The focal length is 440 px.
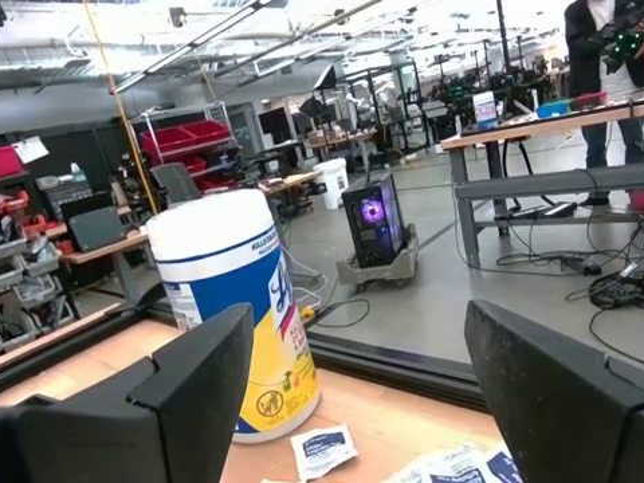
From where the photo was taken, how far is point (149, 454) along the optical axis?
5.5cm

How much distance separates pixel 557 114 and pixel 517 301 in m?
0.89

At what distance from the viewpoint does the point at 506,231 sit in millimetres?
3068

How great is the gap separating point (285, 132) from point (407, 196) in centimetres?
142.0

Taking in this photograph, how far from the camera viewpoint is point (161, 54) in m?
4.34

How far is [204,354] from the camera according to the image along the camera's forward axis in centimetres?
7.4

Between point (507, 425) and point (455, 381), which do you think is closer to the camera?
point (507, 425)

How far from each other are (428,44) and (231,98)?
224.3cm

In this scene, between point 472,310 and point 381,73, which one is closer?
point 472,310

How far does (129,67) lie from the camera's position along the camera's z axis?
4.20 meters

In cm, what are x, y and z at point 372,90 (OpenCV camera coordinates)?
(54.4, -164.2, 474.2)

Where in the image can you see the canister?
(264,352)

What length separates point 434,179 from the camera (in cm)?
450.8

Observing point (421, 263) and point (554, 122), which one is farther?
point (421, 263)

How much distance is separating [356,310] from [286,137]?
8.439 feet

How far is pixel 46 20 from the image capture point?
3.55 meters

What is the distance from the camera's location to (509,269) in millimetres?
2547

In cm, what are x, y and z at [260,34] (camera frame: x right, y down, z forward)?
(-65.2, -220.0, 459.6)

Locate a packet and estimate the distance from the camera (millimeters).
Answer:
(325, 450), 358 millimeters
